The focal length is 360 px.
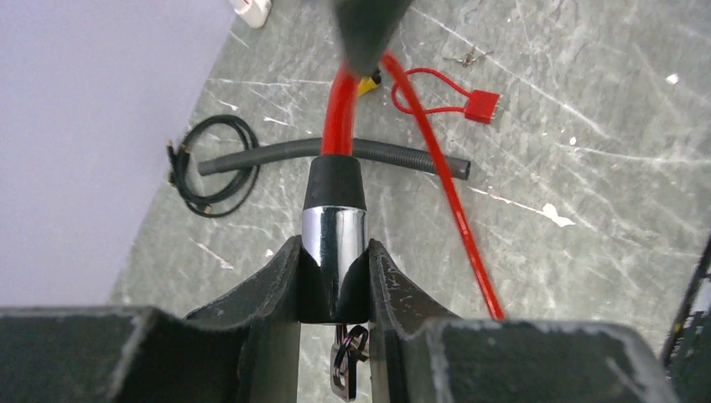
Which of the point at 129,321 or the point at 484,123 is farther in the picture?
the point at 484,123

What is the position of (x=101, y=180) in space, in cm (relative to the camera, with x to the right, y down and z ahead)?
(-39.2, -3.7, 55.5)

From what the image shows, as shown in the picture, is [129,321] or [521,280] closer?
[129,321]

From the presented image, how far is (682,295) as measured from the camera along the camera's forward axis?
326 mm

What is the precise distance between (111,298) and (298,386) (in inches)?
15.59

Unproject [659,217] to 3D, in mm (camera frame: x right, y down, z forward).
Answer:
(293, 13, 344)

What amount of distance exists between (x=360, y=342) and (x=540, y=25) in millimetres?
451

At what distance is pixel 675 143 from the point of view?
350 millimetres

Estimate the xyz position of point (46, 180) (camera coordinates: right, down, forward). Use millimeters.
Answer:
(-429, -32, 498)

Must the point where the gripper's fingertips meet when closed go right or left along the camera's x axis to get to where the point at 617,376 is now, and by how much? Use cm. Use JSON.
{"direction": "right", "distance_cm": 2.9}

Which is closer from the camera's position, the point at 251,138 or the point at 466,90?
the point at 466,90

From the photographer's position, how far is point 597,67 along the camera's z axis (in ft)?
1.28

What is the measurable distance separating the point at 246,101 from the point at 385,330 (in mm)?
584

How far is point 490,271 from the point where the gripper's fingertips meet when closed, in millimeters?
294

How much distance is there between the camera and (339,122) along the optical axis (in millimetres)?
145

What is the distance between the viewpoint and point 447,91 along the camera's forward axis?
453 mm

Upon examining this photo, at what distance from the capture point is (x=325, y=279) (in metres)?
0.12

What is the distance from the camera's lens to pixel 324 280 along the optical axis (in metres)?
0.12

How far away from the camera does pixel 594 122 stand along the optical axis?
382 millimetres

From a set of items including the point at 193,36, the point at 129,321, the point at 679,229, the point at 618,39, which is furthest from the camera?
the point at 193,36

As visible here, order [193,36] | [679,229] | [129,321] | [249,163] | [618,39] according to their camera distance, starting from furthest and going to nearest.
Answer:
[193,36]
[249,163]
[618,39]
[679,229]
[129,321]

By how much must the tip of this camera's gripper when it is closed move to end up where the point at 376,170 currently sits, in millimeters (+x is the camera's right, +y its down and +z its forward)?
(35, -60, 321)

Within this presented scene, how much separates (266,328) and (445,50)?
47.3 centimetres

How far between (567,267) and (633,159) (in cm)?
12.8

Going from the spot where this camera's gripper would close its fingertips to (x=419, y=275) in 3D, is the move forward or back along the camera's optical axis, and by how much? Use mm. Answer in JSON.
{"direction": "forward", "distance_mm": 273}

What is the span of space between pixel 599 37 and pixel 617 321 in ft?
0.99

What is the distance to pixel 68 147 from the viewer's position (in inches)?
19.83
